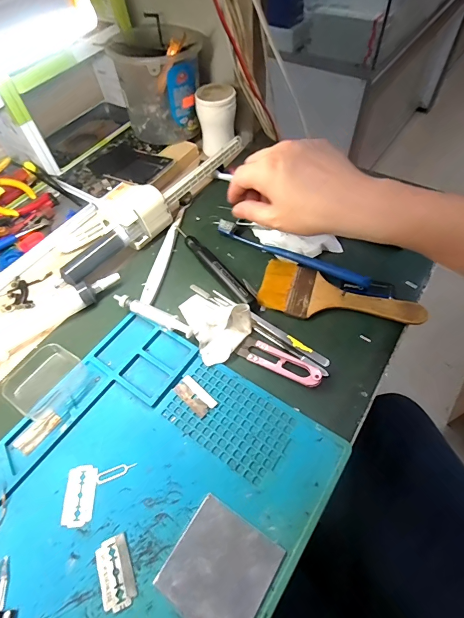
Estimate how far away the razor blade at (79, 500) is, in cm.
27.5
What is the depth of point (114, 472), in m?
0.283
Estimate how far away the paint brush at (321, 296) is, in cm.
35.9
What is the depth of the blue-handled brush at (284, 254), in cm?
39.5
